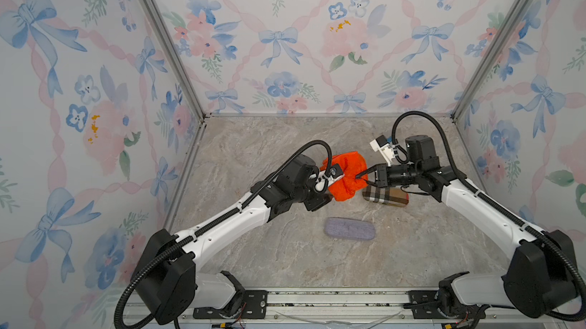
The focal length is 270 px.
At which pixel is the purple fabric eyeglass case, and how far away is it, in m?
(346, 228), 0.865 m
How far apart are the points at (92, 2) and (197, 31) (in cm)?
33.8
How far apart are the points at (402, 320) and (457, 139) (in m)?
0.754
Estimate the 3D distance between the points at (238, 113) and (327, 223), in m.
0.677
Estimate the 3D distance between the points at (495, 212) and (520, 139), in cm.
54.9
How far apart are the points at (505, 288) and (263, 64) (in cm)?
99.0
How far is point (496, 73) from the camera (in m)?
1.011
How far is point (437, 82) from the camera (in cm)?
113.6
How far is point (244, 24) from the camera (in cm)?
94.7
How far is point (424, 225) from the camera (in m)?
0.908
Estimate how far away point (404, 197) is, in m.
0.938
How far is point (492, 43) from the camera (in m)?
0.983
